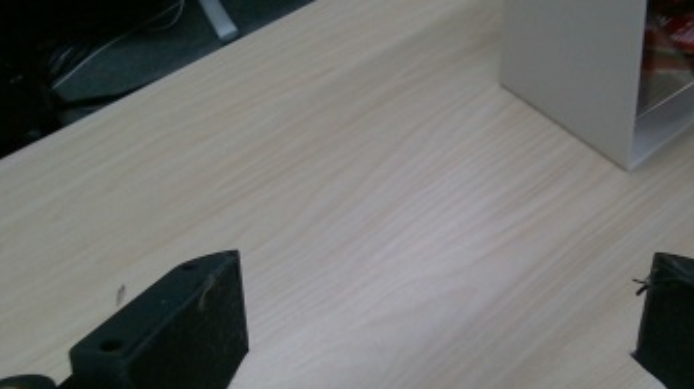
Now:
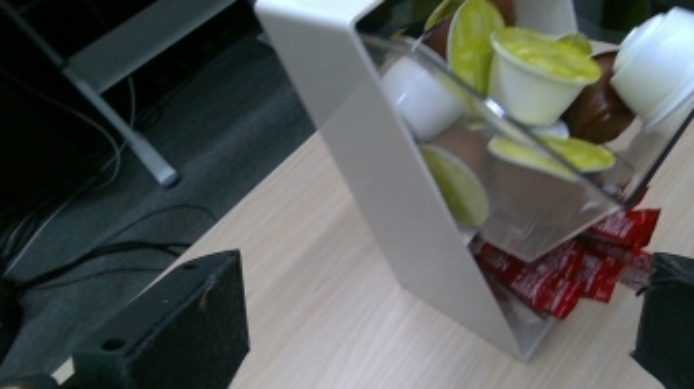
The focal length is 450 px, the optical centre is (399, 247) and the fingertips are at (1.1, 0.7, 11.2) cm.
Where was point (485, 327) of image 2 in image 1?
[593, 130]
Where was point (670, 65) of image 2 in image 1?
out of view
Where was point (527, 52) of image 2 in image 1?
out of view
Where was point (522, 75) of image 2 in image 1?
out of view
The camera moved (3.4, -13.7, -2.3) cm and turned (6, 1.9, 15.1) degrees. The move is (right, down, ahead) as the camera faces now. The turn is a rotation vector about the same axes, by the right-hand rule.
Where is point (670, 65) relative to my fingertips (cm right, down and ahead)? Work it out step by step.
Match in image 1: out of view, so can't triangulate
Estimated depth ≈ 18.5 cm
Right of the camera = (x - centre x) · depth / focal length = (670 - 399) · 18.5 / 450 = 11.1 cm
Down from the camera = (y - centre y) · depth / focal length = (65 - 247) · 18.5 / 450 = -7.5 cm
Offset = (right, down, depth) - fingertips = (11.1, -7.5, 18.5) - (1.1, 0.7, 11.2) = (10.0, -8.2, 7.3) cm
If I closed now, would that point be between the fingertips? no
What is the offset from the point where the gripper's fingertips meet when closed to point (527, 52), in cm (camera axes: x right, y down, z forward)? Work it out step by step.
Match in image 1: out of view, so can't triangulate
Estimated depth ≈ 19.8 cm
Right of the camera = (x - centre x) · depth / focal length = (527 - 399) · 19.8 / 450 = 5.6 cm
Down from the camera = (y - centre y) · depth / focal length = (52 - 247) · 19.8 / 450 = -8.6 cm
Offset = (right, down, depth) - fingertips = (5.6, -8.6, 19.8) - (1.1, 0.7, 11.2) = (4.5, -9.3, 8.6) cm
If I closed now, would that point be between the fingertips? no
